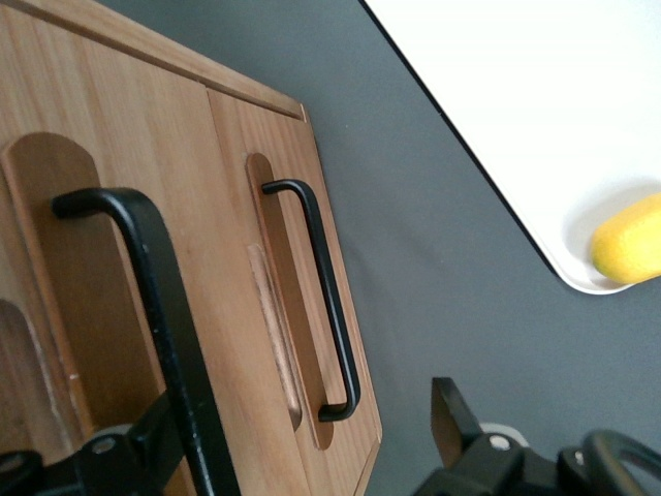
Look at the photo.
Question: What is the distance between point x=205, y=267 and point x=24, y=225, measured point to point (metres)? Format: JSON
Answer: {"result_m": 0.085}

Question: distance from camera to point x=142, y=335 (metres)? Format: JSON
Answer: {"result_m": 0.145}

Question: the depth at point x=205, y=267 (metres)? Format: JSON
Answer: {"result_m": 0.195}

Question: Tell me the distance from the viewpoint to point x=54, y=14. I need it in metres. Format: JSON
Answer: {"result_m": 0.142}

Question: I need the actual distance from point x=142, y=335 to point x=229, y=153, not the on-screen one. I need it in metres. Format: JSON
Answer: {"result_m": 0.129}

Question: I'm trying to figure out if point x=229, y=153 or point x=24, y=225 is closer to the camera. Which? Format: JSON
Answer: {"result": "point x=24, y=225"}

